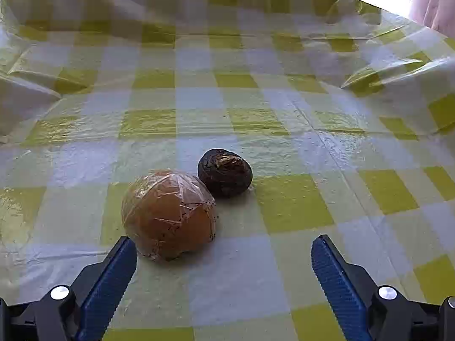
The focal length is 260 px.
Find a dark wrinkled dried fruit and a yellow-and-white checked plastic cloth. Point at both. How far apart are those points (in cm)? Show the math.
Dark wrinkled dried fruit: pixel (224, 171), depth ≈ 18.6 cm
Yellow-and-white checked plastic cloth: pixel (28, 104), depth ≈ 24.5 cm
Difference in the image plane ≈ 25.3 cm
Depth difference = 24.5 − 18.6 = 5.9 cm
Total distance = √(difference in the image plane² + depth difference²) = √(25.3² + 5.9²) = 26.0 cm
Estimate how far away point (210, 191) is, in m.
0.189
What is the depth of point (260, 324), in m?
0.129
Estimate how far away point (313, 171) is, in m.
0.227
